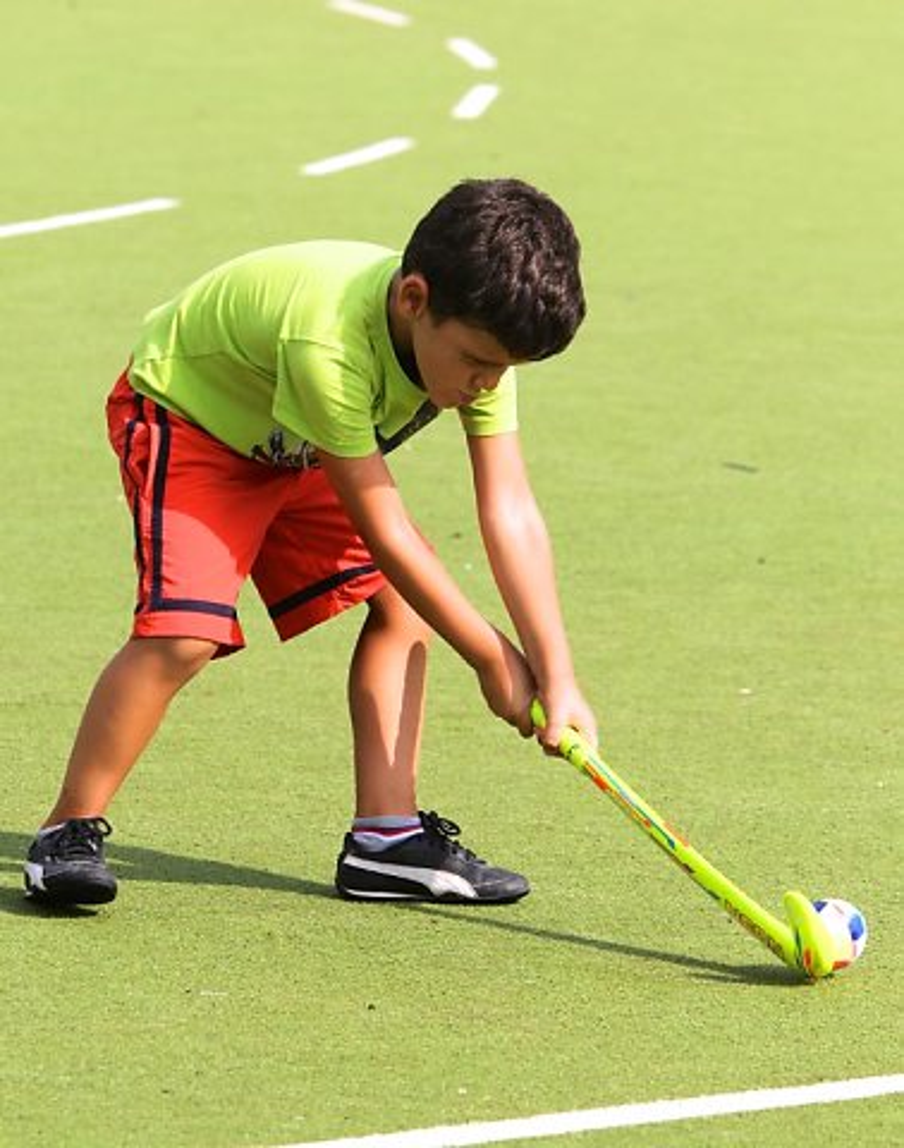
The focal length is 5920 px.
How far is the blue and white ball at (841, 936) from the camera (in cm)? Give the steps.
Endpoints: (826, 898), (850, 965)
True size ≈ 12.4 cm
Size in pixels = √((850 - 826)² + (965 - 898)²) = 71 px
Depth = focal length × true size / size in pixels = 5920 × 12.4 / 71 = 1033.9 cm
